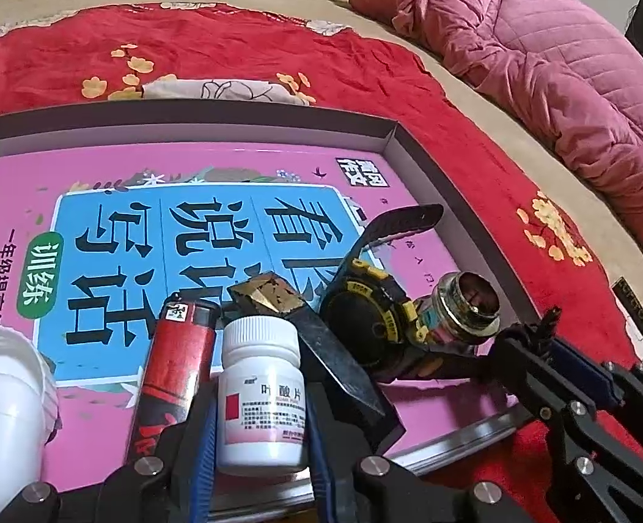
In the comparison between the red flowered blanket near column 329, row 59 and the white pill bottle near column 261, row 390, the closer to the camera is the white pill bottle.
In the comparison between the black-and-yellow watch near column 368, row 319 and the red lighter near column 180, row 359, the closer to the camera is the red lighter.
In the comparison between point column 97, row 8 and the pink book near column 206, row 175, the closer to the camera is the pink book near column 206, row 175.
In the comparison between point column 268, row 214 and point column 143, row 33, the closer to the camera is point column 268, row 214.
In the comparison between point column 274, row 96 and point column 88, row 457, the closer to the camera is point column 88, row 457.
In the comparison between point column 150, row 59 and point column 438, row 264, the closer to the camera is point column 438, row 264.
A straight line from the white pill bottle near column 261, row 390 to the red flowered blanket near column 329, row 59 would be 45.6 cm long.
